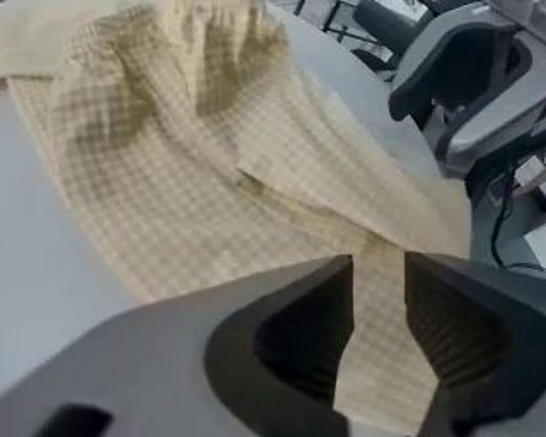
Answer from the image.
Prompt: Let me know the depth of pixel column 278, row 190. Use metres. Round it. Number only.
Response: 0.17

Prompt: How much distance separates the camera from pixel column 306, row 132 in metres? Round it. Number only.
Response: 0.18

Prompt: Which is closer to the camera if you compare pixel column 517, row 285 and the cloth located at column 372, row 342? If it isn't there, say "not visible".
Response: pixel column 517, row 285

